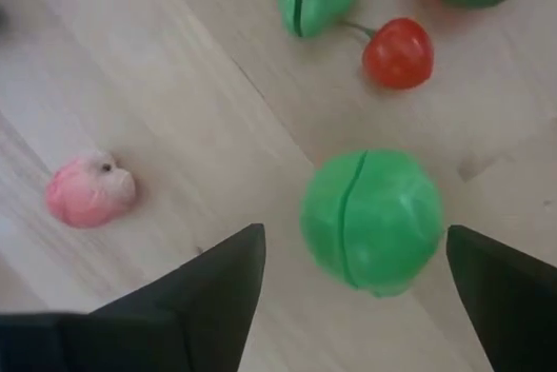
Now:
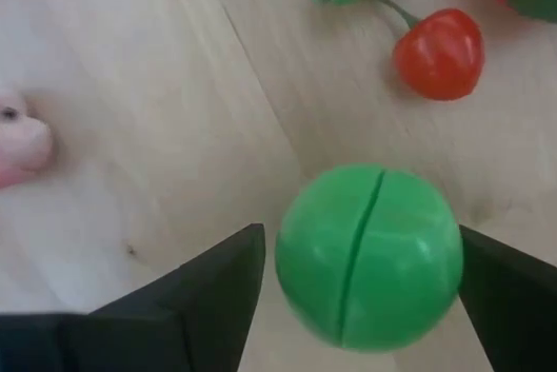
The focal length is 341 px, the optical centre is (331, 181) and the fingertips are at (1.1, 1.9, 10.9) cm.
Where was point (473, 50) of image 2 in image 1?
[421, 45]
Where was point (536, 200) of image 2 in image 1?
[515, 150]
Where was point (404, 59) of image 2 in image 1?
[371, 64]
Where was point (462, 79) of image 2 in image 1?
[418, 69]
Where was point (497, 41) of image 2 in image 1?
[448, 33]
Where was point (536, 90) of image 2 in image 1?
[491, 61]
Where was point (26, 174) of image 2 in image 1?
[124, 207]
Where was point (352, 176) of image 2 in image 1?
[343, 160]
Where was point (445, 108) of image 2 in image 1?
[417, 93]
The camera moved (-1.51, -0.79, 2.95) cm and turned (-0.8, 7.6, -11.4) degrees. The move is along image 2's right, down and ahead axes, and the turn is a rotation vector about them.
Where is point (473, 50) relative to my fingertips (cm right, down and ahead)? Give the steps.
In image 1: (421, 45)
Lens distortion: small
With the camera's turn undone = (421, 45) rotated by (0.8, -7.6, 11.4) degrees = (399, 59)
Parallax in x = 399 - 473 = -74 px
Pixels from centre = 399 - 331 = 68 px
Depth = (focal length · move right - pixels from centre · move ahead) / parallax = (341 · (-1.51) - 68 · 2.95) / (-74) = (-514.91 - 200.6) / (-74) = -715.51 / (-74) = 9.7 cm
Right of the camera = (x - centre x) · depth / focal length = (473 - 331) · 9.7 / 341 = 4.0 cm
Down from the camera = (y - centre y) · depth / focal length = (50 - 181) · 9.7 / 341 = -3.7 cm
Offset = (right, down, depth) - fingertips = (4.0, -3.7, 9.7) - (1.1, 1.9, 10.9) = (2.9, -5.6, -1.2) cm
If I closed now, would that point be between the fingertips? no
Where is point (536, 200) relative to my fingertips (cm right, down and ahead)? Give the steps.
In image 1: (515, 150)
Lens distortion: small
With the camera's turn undone = (515, 150) rotated by (0.8, -7.6, 11.4) degrees = (463, 178)
Parallax in x = 463 - 536 = -73 px
Pixels from centre = 463 - 331 = 132 px
Depth = (focal length · move right - pixels from centre · move ahead) / parallax = (341 · (-1.51) - 132 · 2.95) / (-73) = (-514.91 - 389.4) / (-73) = -904.31 / (-73) = 12.4 cm
Right of the camera = (x - centre x) · depth / focal length = (536 - 331) · 12.4 / 341 = 7.5 cm
Down from the camera = (y - centre y) · depth / focal length = (200 - 181) · 12.4 / 341 = 0.7 cm
Offset = (right, down, depth) - fingertips = (7.5, 0.7, 12.4) - (1.1, 1.9, 10.9) = (6.4, -1.2, 1.5) cm
If I closed now, would that point be between the fingertips? no
